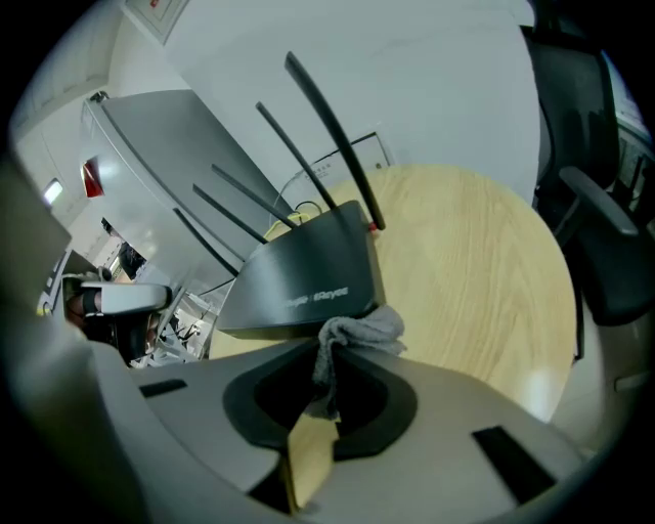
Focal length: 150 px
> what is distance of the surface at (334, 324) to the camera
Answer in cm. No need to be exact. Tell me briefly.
Looks like 10 cm.
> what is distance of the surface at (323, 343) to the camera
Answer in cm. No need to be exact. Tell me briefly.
Roughly 10 cm.
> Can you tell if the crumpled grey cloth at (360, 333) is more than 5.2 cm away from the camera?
yes
